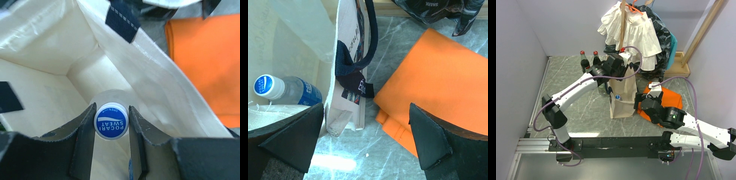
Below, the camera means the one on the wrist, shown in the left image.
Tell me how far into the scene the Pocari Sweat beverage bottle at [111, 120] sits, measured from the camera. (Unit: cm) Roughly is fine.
approx. 12 cm
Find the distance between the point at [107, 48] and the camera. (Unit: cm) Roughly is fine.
approx. 32 cm
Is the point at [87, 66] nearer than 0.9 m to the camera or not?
yes
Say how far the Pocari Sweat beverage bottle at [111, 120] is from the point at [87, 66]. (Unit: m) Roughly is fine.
approx. 0.30 m
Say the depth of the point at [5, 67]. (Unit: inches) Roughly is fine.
approx. 7 in
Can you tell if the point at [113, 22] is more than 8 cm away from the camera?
yes
